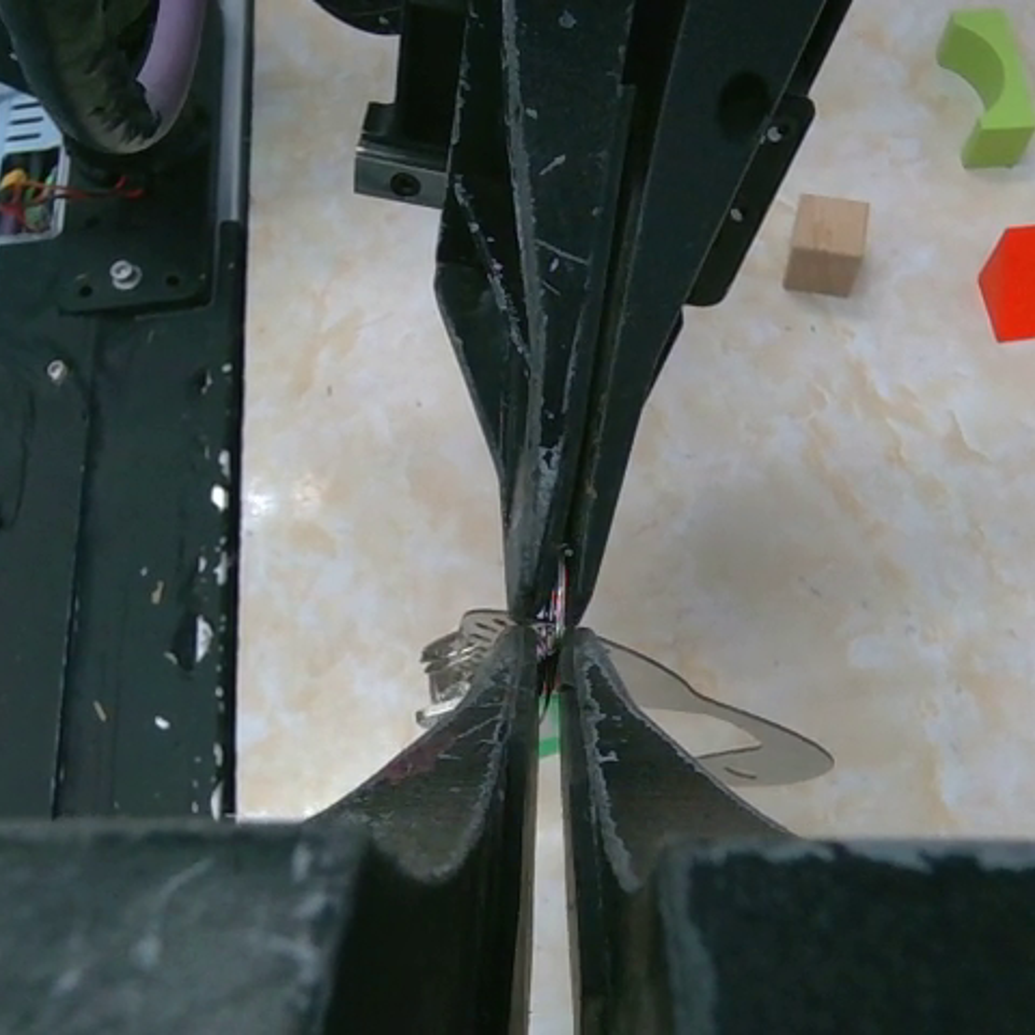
Prompt: Quick check: the tan cube wider than 0.043 m? Reply YES or NO.
Response: NO

